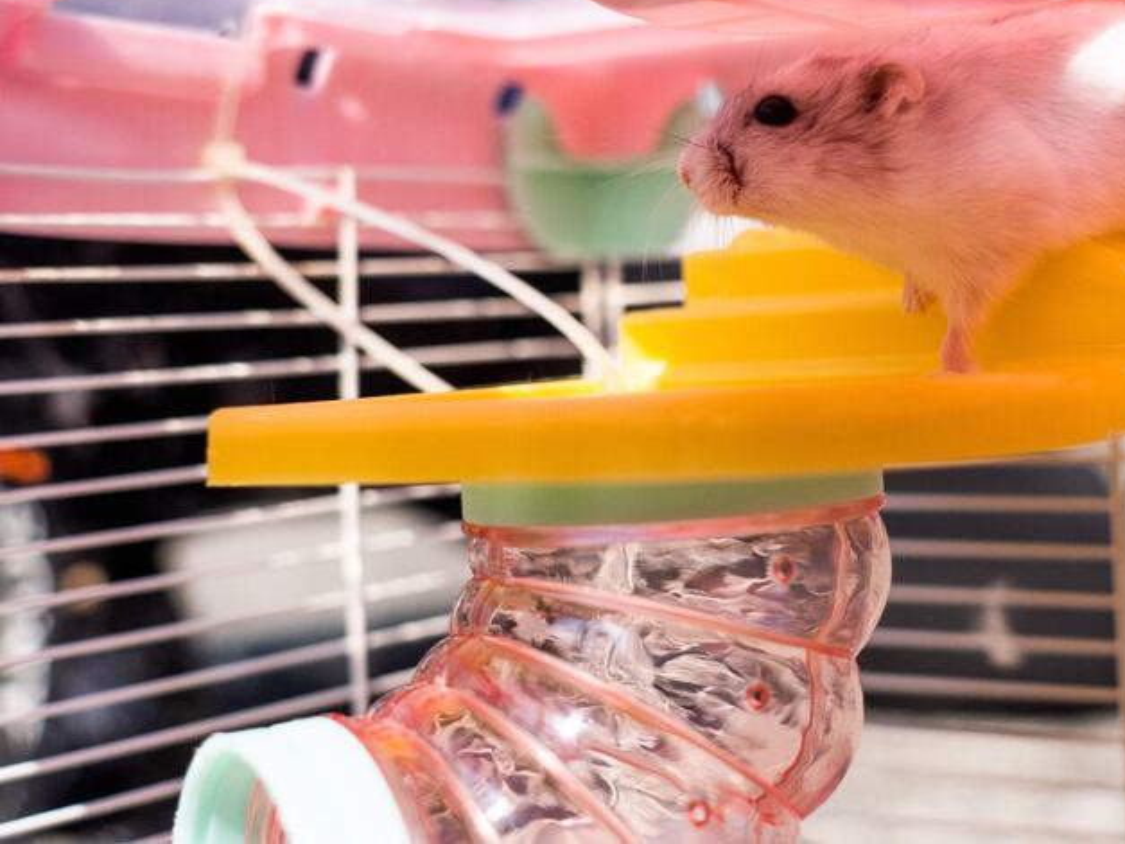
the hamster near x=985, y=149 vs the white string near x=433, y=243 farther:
the white string
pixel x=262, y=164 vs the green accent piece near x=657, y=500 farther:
pixel x=262, y=164
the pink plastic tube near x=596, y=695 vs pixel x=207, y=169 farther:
pixel x=207, y=169
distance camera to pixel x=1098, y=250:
0.318 m
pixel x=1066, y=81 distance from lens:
0.318 m
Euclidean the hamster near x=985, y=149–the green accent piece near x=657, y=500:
0.066 m
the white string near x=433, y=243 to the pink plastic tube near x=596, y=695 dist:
0.100 m
